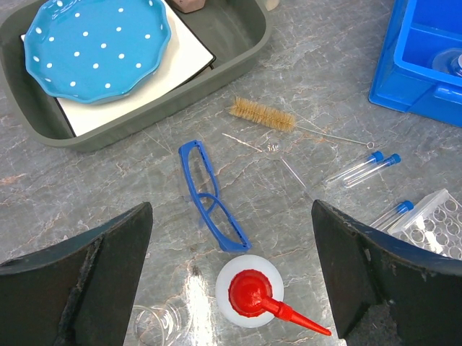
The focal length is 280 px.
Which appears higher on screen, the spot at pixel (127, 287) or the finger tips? The finger tips
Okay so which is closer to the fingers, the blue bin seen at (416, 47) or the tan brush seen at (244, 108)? The tan brush
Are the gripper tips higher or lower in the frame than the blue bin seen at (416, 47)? Lower
